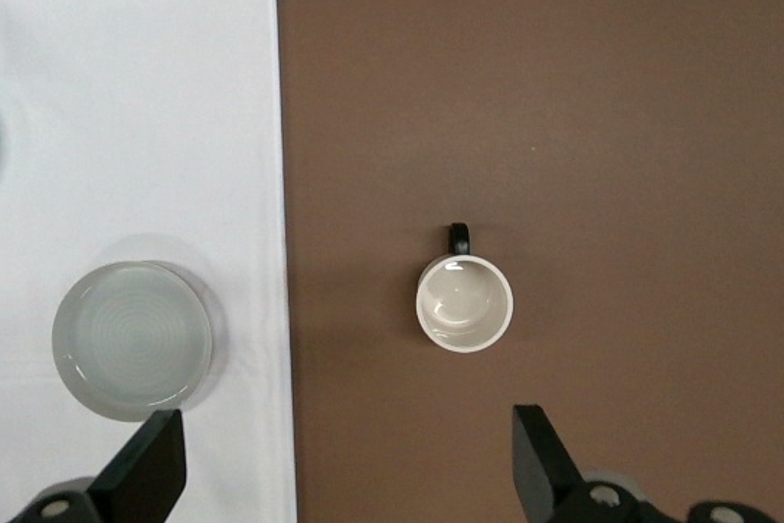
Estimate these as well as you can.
Looking at the picture, what's the actual width of the plate at [130, 330]?

18.5 cm

Please report the distance between the lens and the plate at [130, 330].

63.6 cm

